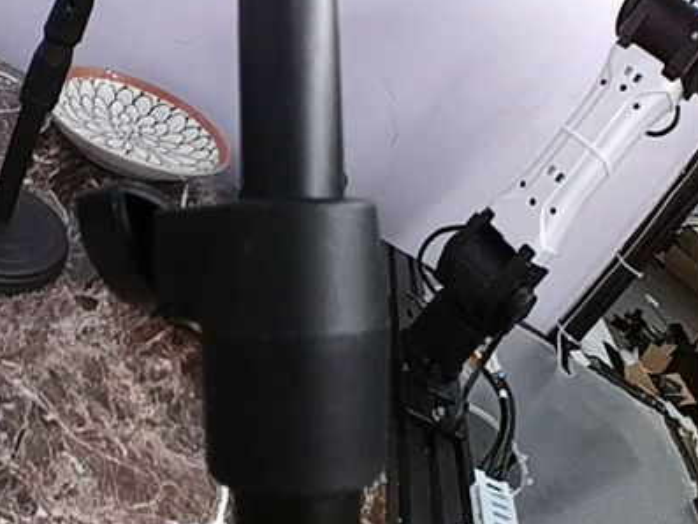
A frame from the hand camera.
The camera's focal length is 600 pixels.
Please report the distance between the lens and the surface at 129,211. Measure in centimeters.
7.8
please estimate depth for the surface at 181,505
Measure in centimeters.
29.9
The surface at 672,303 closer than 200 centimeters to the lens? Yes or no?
no
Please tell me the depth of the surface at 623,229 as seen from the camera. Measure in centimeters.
74.0
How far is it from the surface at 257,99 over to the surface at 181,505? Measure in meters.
0.287
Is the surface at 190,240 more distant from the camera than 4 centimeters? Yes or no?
yes
